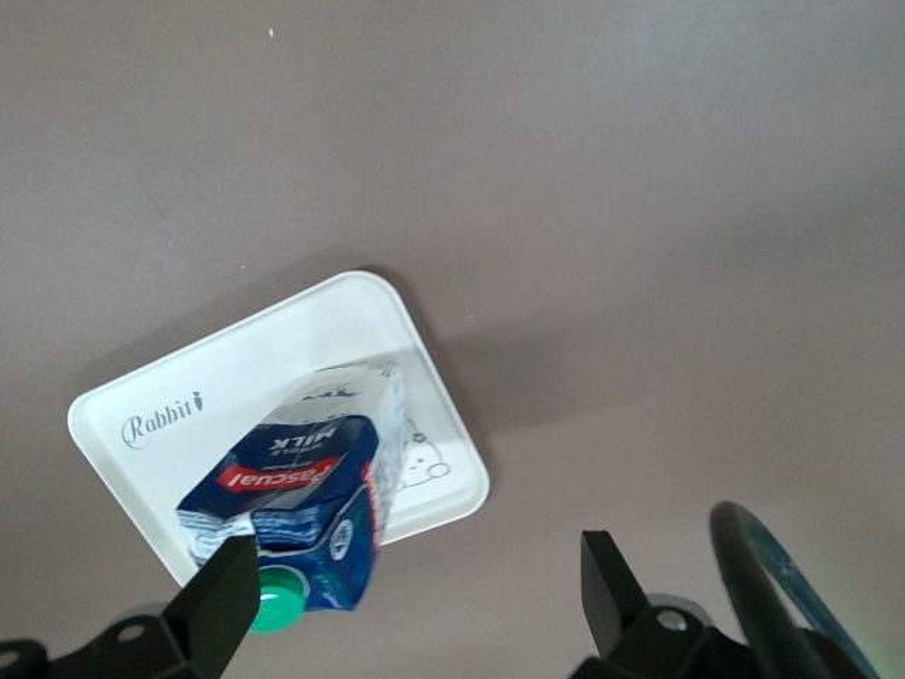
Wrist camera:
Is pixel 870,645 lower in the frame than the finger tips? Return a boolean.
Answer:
True
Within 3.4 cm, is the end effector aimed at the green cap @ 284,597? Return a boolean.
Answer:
False
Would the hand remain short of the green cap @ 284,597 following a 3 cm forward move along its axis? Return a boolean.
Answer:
True
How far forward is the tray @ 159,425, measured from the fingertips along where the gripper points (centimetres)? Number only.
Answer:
27.9
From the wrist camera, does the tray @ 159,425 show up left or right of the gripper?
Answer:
left
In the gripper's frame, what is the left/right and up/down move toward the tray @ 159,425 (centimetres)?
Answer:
left: 22.9 and down: 4.1
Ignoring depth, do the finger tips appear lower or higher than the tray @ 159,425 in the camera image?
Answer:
Lower
